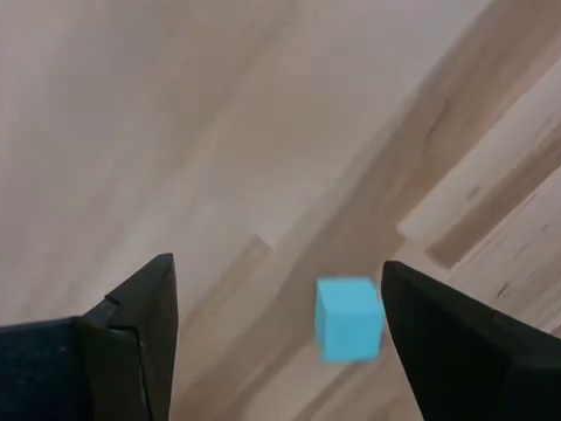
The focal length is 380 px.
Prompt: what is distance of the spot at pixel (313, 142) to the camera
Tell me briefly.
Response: In this image, the depth of the spot at pixel (313, 142) is roughly 18.1 cm.

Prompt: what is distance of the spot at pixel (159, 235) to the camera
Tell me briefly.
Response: In this image, the depth of the spot at pixel (159, 235) is roughly 19.2 cm.

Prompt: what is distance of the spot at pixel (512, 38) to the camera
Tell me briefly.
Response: In this image, the depth of the spot at pixel (512, 38) is roughly 17.2 cm.

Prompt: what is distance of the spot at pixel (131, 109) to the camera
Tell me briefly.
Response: In this image, the depth of the spot at pixel (131, 109) is roughly 16.8 cm.

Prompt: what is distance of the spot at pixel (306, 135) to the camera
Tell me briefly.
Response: In this image, the depth of the spot at pixel (306, 135) is roughly 18.0 cm.

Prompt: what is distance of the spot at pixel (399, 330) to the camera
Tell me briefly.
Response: In this image, the depth of the spot at pixel (399, 330) is roughly 9.5 cm.

